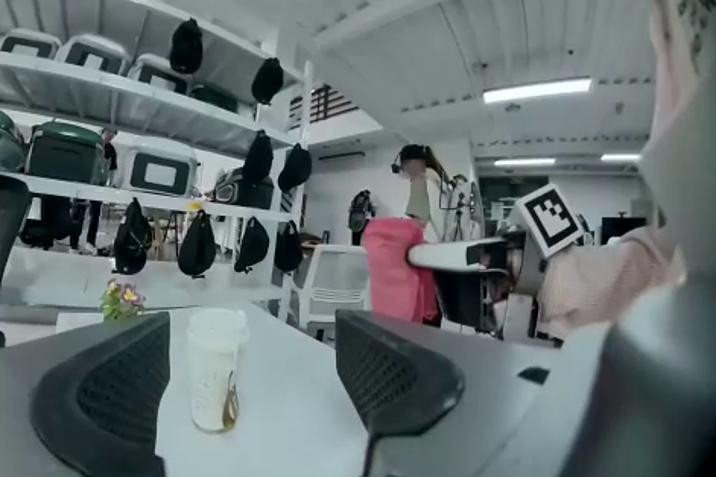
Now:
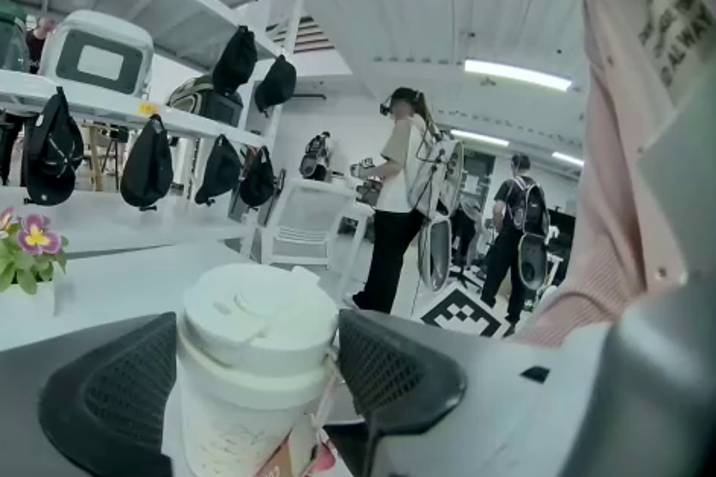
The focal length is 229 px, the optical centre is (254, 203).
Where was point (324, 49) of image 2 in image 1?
[351, 110]
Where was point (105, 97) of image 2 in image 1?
[165, 201]
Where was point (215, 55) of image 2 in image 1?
[245, 149]
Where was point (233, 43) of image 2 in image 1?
[254, 146]
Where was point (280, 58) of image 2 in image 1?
[296, 146]
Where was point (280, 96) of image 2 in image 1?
[299, 179]
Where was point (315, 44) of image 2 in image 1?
[342, 107]
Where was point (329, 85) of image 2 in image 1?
[366, 141]
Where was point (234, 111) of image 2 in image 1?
[267, 192]
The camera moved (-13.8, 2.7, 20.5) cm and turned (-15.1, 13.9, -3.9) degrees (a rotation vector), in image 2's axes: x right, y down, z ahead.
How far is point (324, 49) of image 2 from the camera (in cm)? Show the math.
In image 1: (351, 110)
Lens distortion: too large to triangulate
Depth by eye ≈ 354.1 cm
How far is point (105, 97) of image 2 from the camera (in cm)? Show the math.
In image 1: (165, 201)
Lens distortion: too large to triangulate
Depth by eye ≈ 49.8 cm
